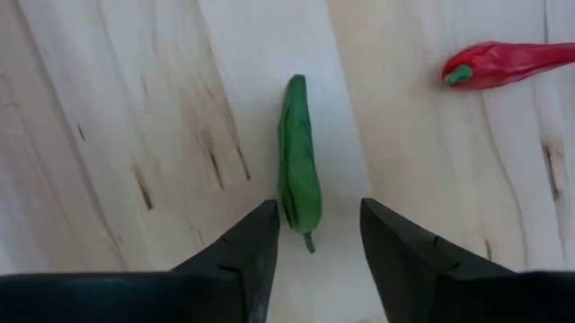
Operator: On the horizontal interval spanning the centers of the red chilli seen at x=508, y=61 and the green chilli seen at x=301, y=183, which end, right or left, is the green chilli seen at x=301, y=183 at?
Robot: Left
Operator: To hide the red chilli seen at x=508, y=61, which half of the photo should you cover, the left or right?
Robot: Right
